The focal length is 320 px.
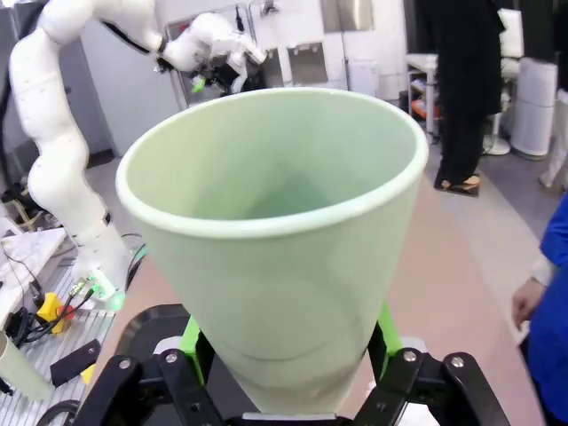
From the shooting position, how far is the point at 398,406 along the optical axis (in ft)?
0.247

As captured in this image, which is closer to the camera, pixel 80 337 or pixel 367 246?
pixel 367 246

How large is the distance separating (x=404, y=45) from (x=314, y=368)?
4.071 meters

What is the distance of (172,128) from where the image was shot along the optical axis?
0.097 m

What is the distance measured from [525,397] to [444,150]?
2.127 metres

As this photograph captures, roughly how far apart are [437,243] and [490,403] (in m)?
0.463

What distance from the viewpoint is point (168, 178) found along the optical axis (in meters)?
0.098

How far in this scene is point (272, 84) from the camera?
11.842ft

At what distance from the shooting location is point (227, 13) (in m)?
3.113

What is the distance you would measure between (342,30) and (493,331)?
12.179 feet

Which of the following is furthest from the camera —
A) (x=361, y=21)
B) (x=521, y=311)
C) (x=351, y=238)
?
(x=361, y=21)

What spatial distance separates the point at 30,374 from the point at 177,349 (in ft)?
2.202

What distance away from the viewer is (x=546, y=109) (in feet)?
6.160

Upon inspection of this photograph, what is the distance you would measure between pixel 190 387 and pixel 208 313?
28 mm

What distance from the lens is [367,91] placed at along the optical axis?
3489 mm

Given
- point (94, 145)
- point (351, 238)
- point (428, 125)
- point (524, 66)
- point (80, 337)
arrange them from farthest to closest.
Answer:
point (94, 145) > point (428, 125) > point (524, 66) > point (80, 337) > point (351, 238)

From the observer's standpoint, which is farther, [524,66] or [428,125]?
[428,125]

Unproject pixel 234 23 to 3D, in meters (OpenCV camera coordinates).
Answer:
(-0.589, -2.298, 3.173)

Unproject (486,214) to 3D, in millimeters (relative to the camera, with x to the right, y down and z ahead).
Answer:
(1282, -62, 1788)

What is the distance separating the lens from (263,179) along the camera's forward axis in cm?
12.7

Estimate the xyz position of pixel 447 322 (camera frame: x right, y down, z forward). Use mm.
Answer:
(210, 128, 371)

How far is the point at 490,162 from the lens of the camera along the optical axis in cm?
225.4

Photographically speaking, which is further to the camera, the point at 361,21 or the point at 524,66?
the point at 361,21
